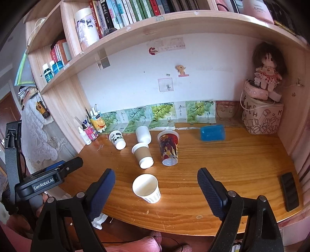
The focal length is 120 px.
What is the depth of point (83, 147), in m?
0.680
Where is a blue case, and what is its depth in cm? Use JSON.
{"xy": [212, 132], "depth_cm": 44.5}
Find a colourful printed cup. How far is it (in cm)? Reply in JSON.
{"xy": [168, 148], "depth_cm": 41.6}
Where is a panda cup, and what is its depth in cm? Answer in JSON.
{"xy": [117, 140], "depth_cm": 54.9}
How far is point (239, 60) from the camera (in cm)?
35.4
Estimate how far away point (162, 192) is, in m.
0.359
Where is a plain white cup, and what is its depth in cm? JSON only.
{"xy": [143, 133], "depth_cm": 54.1}
